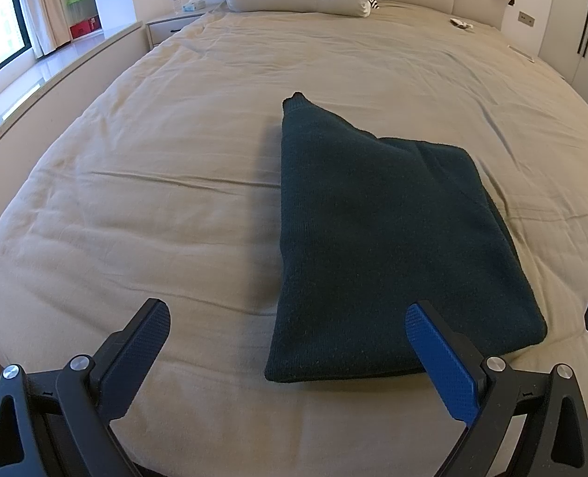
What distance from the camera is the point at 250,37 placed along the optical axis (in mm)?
678

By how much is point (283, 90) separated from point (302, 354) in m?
0.431

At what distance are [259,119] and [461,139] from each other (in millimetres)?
321

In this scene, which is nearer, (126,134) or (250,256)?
(250,256)

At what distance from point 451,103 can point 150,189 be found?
1.810 feet

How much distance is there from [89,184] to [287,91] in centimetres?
35.3

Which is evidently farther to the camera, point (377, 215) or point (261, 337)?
point (377, 215)

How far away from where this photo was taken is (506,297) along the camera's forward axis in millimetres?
224

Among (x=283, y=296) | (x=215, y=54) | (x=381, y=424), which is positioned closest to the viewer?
(x=381, y=424)

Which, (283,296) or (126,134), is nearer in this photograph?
(283,296)

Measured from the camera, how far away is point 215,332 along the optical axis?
220mm

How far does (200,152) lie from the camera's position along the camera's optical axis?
352mm

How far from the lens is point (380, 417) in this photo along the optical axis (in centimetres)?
17.9

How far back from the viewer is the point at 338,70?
526mm

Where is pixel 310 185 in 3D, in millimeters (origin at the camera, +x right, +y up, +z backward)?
(17, 56, -300)

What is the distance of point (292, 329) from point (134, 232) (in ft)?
0.641

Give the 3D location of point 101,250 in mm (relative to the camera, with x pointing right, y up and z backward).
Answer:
(-207, -16, -261)

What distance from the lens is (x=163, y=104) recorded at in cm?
44.1

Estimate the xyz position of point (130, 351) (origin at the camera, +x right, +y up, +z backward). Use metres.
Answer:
(-0.046, -0.033, -0.068)

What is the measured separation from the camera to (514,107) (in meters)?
0.499

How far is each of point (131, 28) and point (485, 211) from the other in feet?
6.394

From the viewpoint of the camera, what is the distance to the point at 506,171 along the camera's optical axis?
34.9 cm

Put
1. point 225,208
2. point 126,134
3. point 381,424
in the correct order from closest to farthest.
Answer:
1. point 381,424
2. point 225,208
3. point 126,134
